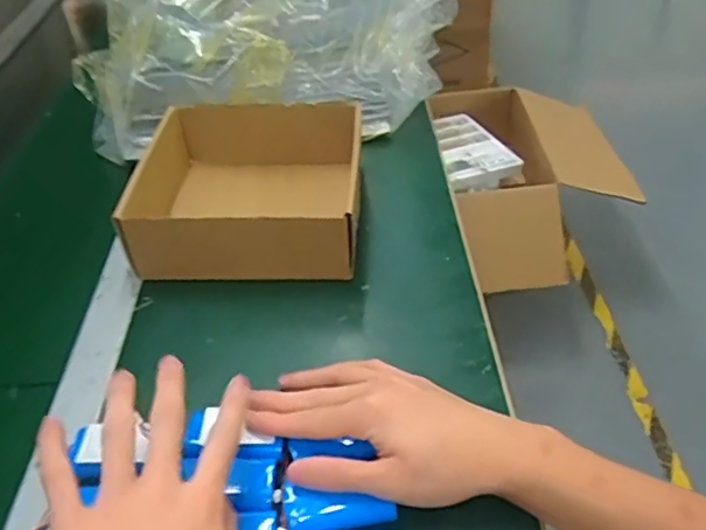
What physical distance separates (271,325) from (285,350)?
2.5 cm

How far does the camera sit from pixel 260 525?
15.57 inches

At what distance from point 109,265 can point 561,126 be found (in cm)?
115.9

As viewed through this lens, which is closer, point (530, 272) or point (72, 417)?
point (72, 417)

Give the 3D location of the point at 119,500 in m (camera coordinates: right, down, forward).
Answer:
(-0.117, 0.118, 0.329)

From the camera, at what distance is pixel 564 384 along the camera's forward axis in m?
1.357

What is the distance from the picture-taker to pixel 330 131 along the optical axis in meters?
0.681

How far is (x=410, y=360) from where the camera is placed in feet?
1.749

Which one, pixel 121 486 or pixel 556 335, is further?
pixel 556 335

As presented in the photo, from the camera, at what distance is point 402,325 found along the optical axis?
0.546m

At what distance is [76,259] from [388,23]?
42.5 centimetres

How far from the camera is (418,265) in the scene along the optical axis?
1.897ft

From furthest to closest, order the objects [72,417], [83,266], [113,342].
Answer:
1. [83,266]
2. [113,342]
3. [72,417]

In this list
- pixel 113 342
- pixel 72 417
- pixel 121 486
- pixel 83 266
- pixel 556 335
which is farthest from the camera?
pixel 556 335

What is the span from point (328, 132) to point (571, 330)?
0.893 m

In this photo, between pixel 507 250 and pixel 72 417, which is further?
pixel 507 250

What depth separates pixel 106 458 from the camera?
0.340 metres

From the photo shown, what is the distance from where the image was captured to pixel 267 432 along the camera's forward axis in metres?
0.432

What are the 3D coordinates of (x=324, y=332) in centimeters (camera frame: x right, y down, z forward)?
(-2.3, 5.6, 54.3)

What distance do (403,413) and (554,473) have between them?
94 millimetres

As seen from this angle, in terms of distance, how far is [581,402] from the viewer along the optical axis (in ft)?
4.430

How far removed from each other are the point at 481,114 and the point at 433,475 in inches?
52.10

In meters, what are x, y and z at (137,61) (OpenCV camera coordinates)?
(-0.232, -0.219, 0.705)
